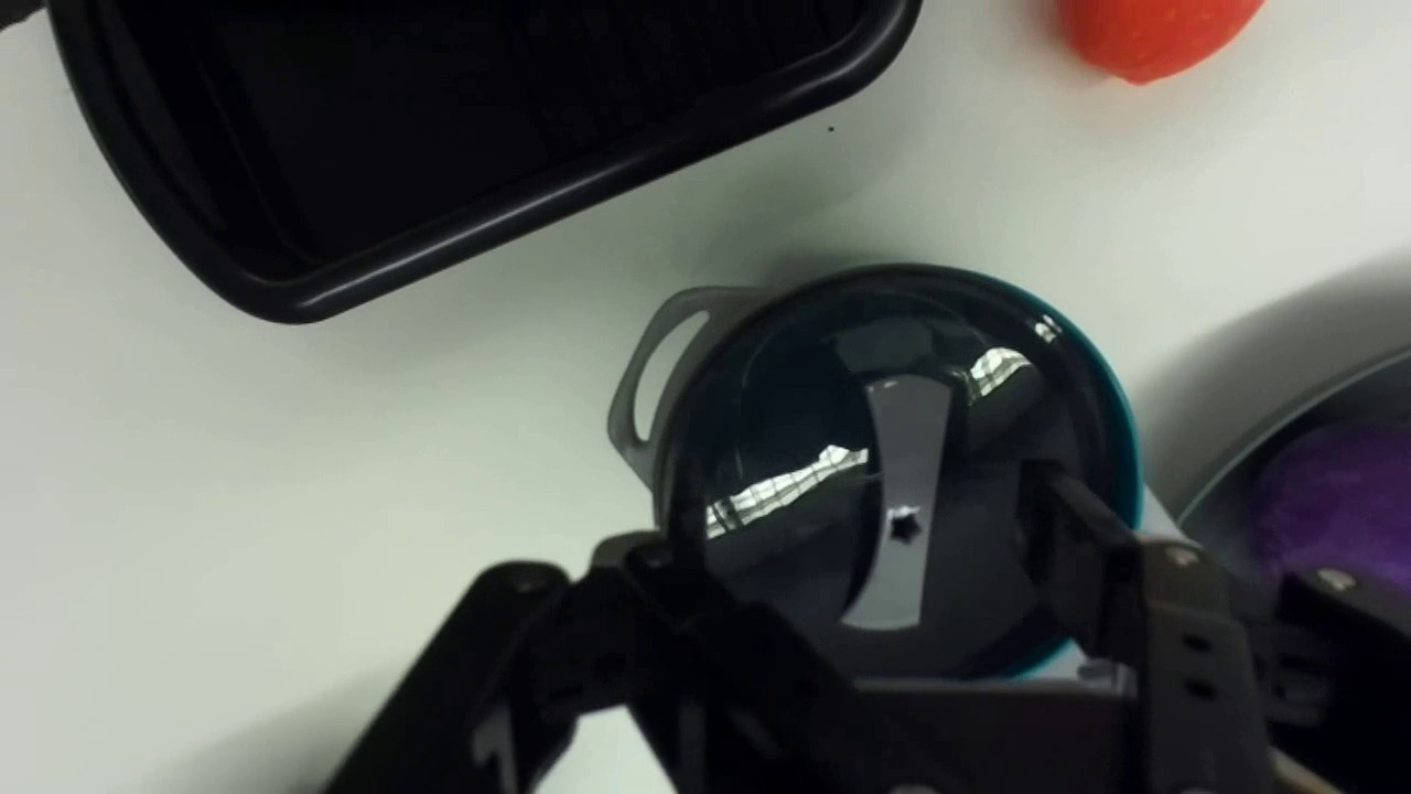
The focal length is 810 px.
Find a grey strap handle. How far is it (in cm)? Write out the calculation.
Location: (728, 301)
Edge pixels: (619, 453), (721, 287)
Apparent size = sqrt((721 - 619)^2 + (453 - 287)^2) = 195 px
Actual size ≈ 4.8 cm
Depth = focal length * actual size / apparent size = 810 * 4.8 / 195 = 19.9 cm
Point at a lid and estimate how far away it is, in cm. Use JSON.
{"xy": [869, 406], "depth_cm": 17.9}
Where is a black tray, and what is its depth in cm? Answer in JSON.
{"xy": [345, 139], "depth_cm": 26.5}
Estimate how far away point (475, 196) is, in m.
0.249
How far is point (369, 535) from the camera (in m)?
0.303
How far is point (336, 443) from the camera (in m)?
0.295
